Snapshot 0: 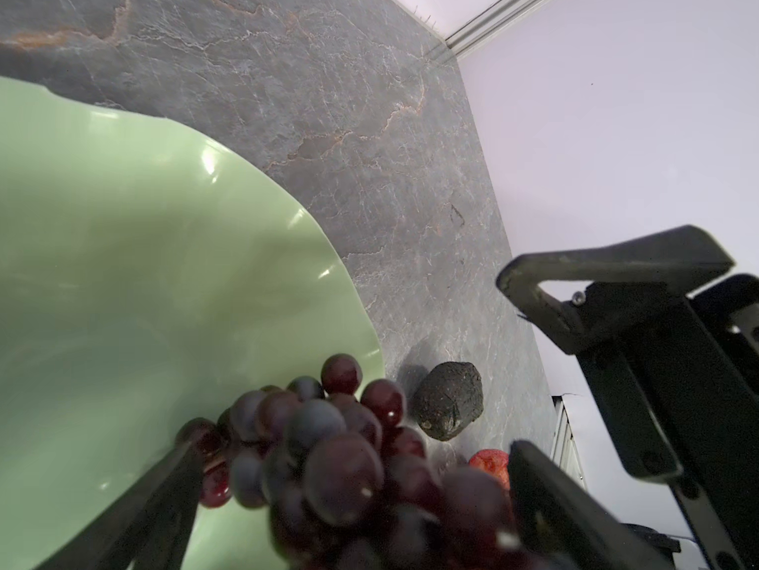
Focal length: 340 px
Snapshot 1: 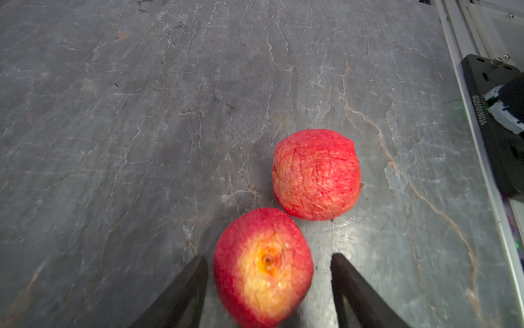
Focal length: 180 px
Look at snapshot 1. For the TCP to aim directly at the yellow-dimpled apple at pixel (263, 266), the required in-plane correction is 0.0 inches to the right and 0.5 inches up.
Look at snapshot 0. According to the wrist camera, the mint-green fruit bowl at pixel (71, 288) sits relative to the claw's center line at 1.1 inches up.
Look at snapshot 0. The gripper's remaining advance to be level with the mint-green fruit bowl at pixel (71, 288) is 1.9 inches.
